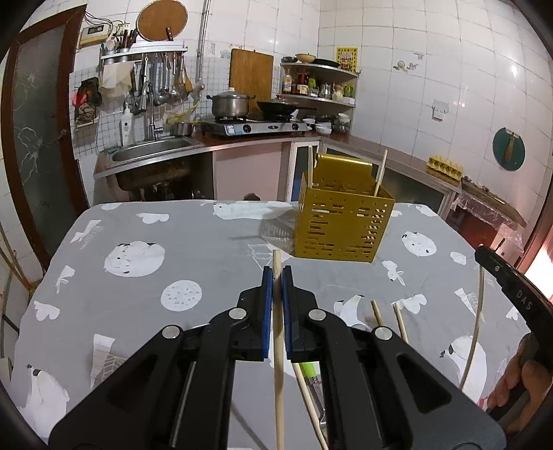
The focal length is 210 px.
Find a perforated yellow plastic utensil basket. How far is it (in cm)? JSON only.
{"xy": [340, 225], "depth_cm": 33.4}
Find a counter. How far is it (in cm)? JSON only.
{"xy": [198, 143], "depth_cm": 103.7}
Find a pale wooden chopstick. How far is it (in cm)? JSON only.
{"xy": [277, 312], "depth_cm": 11.1}
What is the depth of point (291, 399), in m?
0.166
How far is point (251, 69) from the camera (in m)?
1.452
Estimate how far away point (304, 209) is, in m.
0.323
